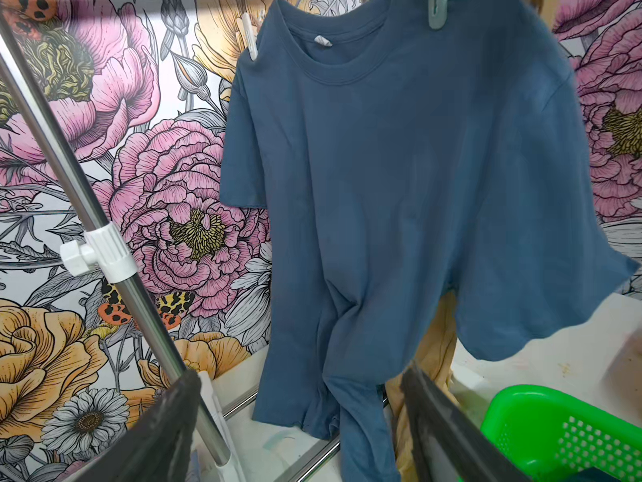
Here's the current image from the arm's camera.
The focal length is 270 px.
Prompt: In an upside-down mirrored copy of this picture, flipped only top to bottom, which half holds the mint clothespin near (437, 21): right or left?
(a) left
(b) right
Response: (b)

Prompt: To get the mint clothespin out of the picture by the longest sideways route, do I slide it right or left?
(a) left
(b) right
Response: (a)

